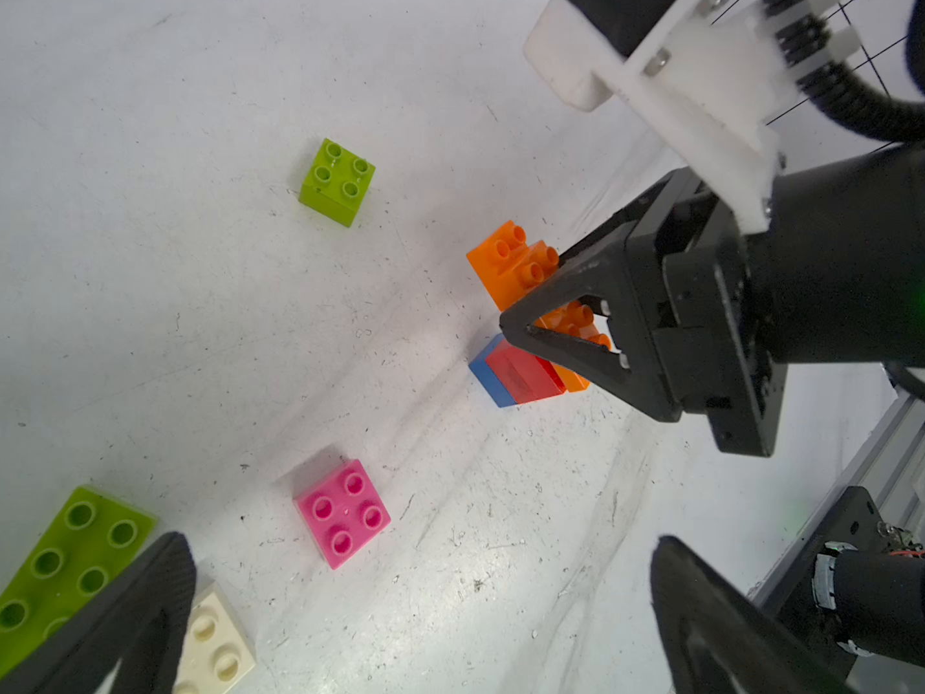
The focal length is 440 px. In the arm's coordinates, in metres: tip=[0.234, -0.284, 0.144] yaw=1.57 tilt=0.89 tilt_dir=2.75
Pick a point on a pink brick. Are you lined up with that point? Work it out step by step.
Pink brick: pixel (343, 509)
Where the gripper would land if lowered straight down: (319, 514)
Offset right in the picture ≈ 0.011 m
Offset up in the picture ≈ 0.001 m
Picture right, in the arm's axes = (cos(yaw), sin(yaw)) = (cos(1.57), sin(1.57)) = (0.001, 1.000)
Picture up, in the arm's axes = (-sin(yaw), cos(yaw)) = (-1.000, 0.001)
Move = offset right × picture right + offset up × picture up = 0.011 × (0.001, 1.000) + 0.001 × (-1.000, 0.001) = (-0.001, 0.011) m
Target = tip + move = (0.234, -0.284) + (-0.001, 0.011) = (0.233, -0.273) m
Length of the move = √((-0.001)² + 0.011²) = 0.011 m
Lined up (within 0.02 m)? 0.011 < 0.02, so yes
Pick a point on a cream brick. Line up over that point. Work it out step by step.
Cream brick: pixel (214, 645)
Where the gripper would land if lowered straight down: (319, 514)
Offset right in the picture ≈ -0.035 m
Offset up in the picture ≈ -0.041 m
Picture right, in the arm's axes = (cos(yaw), sin(yaw)) = (cos(1.57), sin(1.57)) = (0.001, 1.000)
Picture up, in the arm's axes = (-sin(yaw), cos(yaw)) = (-1.000, 0.001)
Move = offset right × picture right + offset up × picture up = -0.035 × (0.001, 1.000) + (-0.041) × (-1.000, 0.001) = (0.041, -0.035) m
Target = tip + move = (0.234, -0.284) + (0.041, -0.035) = (0.275, -0.319) m
Length of the move = √(0.041² + (-0.035)²) = 0.054 m
Lined up before the move (within 0.02 m)? 0.054 ≥ 0.02, so no
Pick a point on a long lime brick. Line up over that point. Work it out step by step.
Long lime brick: pixel (52, 584)
Where the gripper would land if lowered straight down: (319, 514)
Offset right in the picture ≈ -0.090 m
Offset up in the picture ≈ -0.019 m
Picture right, in the arm's axes = (cos(yaw), sin(yaw)) = (cos(1.57), sin(1.57)) = (0.001, 1.000)
Picture up, in the arm's axes = (-sin(yaw), cos(yaw)) = (-1.000, 0.001)
Move = offset right × picture right + offset up × picture up = -0.090 × (0.001, 1.000) + (-0.019) × (-1.000, 0.001) = (0.019, -0.090) m
Target = tip + move = (0.234, -0.284) + (0.019, -0.090) = (0.253, -0.374) m
Length of the move = √(0.019² + (-0.090)²) = 0.092 m
Lined up before the move (within 0.02 m)? 0.092 ≥ 0.02, so no
